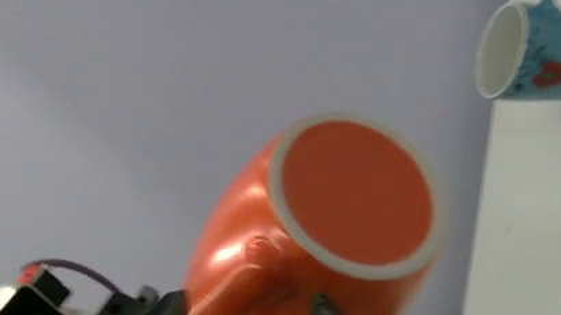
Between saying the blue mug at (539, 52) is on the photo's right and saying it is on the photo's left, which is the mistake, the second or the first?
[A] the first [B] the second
B
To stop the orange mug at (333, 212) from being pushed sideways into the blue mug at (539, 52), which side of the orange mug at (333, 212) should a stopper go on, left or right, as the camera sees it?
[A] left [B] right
B
